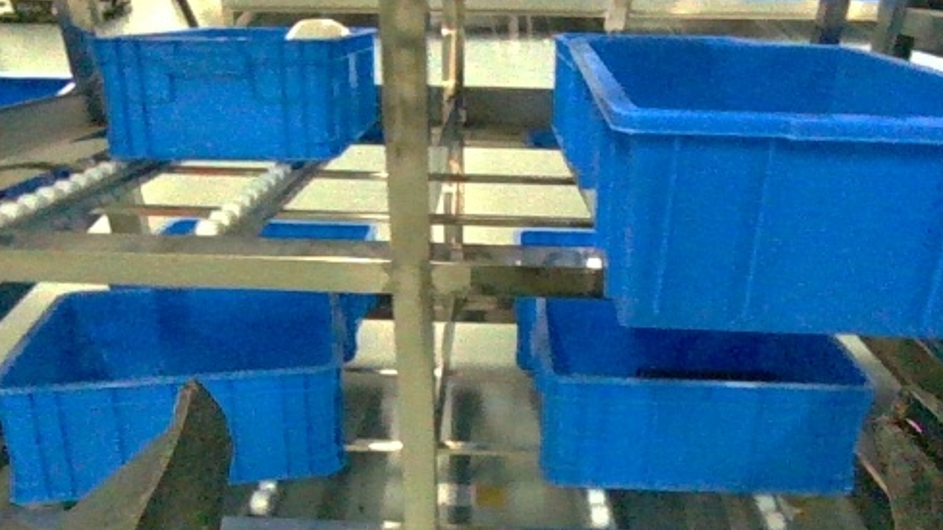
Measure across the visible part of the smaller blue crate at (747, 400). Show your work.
Physical size ≈ 41.9 cm
Endpoints: (540, 392), (868, 406)
Apparent size = √((868 − 540)² + (406 − 392)²) = 328 px
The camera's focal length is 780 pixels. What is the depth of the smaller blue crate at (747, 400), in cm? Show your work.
Depth = focal length × physical size ÷ apparent size = 780 × 41.9 ÷ 328 = 99.6 cm
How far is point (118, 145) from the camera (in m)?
1.031
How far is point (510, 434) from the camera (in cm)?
146.5
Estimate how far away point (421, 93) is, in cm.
67.6
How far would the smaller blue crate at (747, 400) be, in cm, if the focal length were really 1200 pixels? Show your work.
Depth = focal length × physical size ÷ apparent size = 1200 × 41.9 ÷ 328 = 153.3 cm
